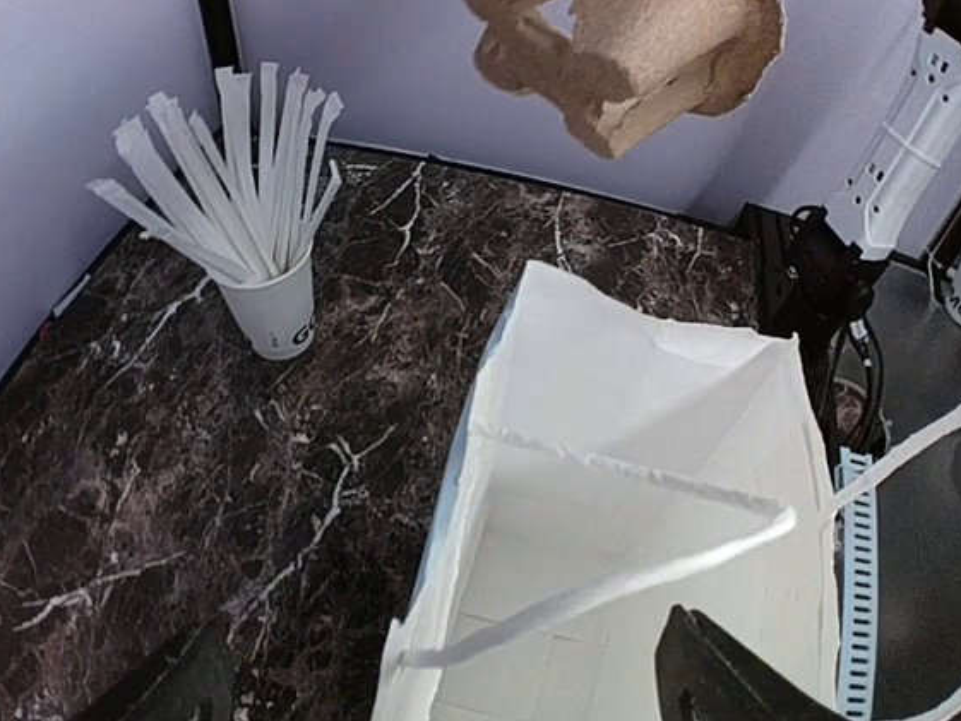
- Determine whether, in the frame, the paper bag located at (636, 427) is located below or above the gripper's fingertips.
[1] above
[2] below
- 1
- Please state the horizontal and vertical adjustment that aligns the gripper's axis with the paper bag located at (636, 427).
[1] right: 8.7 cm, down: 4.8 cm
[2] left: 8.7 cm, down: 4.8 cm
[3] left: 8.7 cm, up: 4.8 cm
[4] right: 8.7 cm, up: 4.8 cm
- 1
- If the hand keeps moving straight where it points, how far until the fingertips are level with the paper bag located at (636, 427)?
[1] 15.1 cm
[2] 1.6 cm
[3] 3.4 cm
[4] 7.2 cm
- 1
